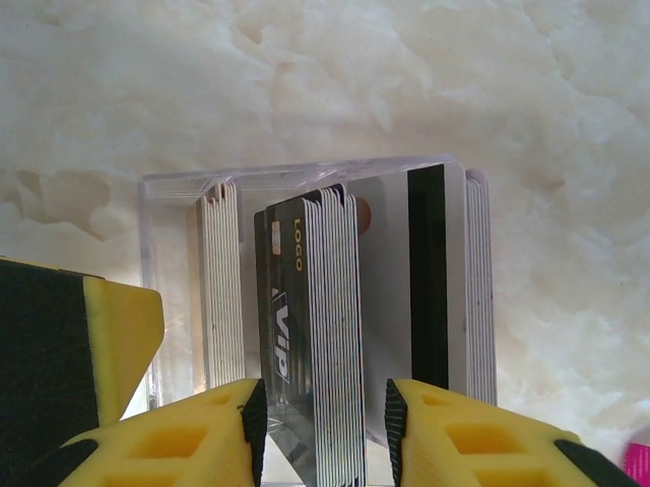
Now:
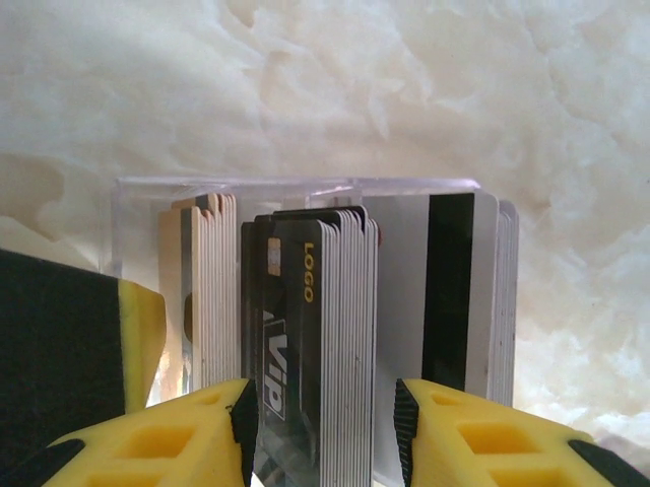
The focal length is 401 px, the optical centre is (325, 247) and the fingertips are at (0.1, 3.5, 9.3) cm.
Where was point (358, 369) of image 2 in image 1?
[345, 329]
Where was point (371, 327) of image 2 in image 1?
[355, 292]
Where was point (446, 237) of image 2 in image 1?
[423, 210]
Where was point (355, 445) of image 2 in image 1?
[347, 403]
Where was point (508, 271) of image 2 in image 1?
[480, 235]
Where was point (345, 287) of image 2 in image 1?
[329, 256]
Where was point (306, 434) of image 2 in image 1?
[304, 395]
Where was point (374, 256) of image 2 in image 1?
[354, 227]
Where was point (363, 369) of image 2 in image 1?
[349, 329]
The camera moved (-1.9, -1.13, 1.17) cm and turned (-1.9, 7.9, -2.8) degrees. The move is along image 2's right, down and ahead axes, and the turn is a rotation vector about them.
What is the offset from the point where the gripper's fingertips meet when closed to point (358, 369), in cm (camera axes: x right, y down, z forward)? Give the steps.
In image 1: (345, 329)
Lens distortion: small
Without the rotation = (345, 329) rotated by (1.9, -7.9, 2.8) degrees = (286, 315)
Shift in x = 286 − 358 = -72 px
Pixels from centre = 286 − 325 = -39 px
Depth = (focal length × move right − pixels from centre × move ahead) / shift = (401 × (-1.9) − (-39) × 1.17) / (-72) = (-761.9 − (-45.63)) / (-72) = -716.27 / (-72) = 9.9 cm
Right of the camera = (x − centre x) × depth / focal length = (358 − 325) × 9.9 / 401 = 0.8 cm
Down from the camera = (y − centre y) × depth / focal length = (369 − 247) × 9.9 / 401 = 3.0 cm
Offset = (right, down, depth) − fingertips = (0.8, 3.0, 9.9) − (0.1, 3.5, 9.3) = (0.7, -0.5, 0.6) cm
Between the fingers? maybe
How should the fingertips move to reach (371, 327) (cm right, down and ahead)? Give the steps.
In image 1: (355, 292)
Lens distortion: small
Without the rotation = (355, 292) rotated by (1.9, -7.9, 2.8) degrees = (298, 279)
Shift in x = 298 − 371 = -73 px
Pixels from centre = 298 − 325 = -27 px
Depth = (focal length × move right − pixels from centre × move ahead) / shift = (401 × (-1.9) − (-27) × 1.17) / (-73) = (-761.9 − (-31.59)) / (-73) = -730.31 / (-73) = 10.0 cm
Right of the camera = (x − centre x) × depth / focal length = (371 − 325) × 10.0 / 401 = 1.1 cm
Down from the camera = (y − centre y) × depth / focal length = (327 − 247) × 10.0 / 401 = 2.0 cm
Offset = (right, down, depth) − fingertips = (1.1, 2.0, 10.0) − (0.1, 3.5, 9.3) = (1.0, -1.5, 0.7) cm
Between the fingers? maybe
